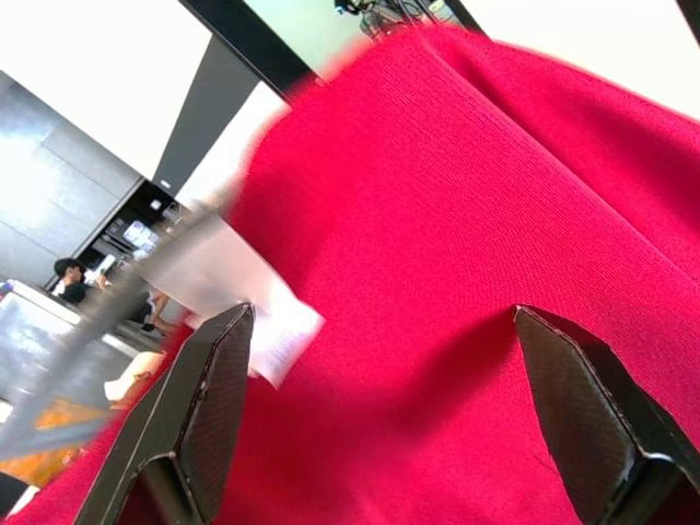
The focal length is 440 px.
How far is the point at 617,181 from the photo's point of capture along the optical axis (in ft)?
0.343

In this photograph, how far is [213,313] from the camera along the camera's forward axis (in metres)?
0.112

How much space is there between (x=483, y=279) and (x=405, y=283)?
0.019 metres

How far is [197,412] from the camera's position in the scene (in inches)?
2.90

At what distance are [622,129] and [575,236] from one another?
2.6 cm

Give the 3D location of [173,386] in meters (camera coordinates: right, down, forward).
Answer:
(-0.031, 0.023, 0.078)

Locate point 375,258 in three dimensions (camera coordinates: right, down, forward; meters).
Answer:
(0.006, 0.000, 0.106)

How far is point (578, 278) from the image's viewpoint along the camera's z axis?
0.104 m

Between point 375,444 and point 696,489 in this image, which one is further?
point 375,444

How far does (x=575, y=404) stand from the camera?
80 millimetres

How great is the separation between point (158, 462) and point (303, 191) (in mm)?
69

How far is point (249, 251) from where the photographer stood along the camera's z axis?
0.112 metres

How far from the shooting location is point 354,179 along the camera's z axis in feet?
0.344

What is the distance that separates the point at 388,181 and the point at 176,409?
0.061 metres

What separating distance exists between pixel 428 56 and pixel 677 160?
6.1cm

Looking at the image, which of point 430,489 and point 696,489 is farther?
point 430,489

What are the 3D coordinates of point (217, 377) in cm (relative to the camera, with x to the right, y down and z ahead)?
(-2.7, 2.5, 8.9)

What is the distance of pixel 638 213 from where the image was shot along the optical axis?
0.105 m

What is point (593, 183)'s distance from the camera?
0.341 ft

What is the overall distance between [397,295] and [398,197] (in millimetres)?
25

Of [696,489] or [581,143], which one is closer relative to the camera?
[696,489]
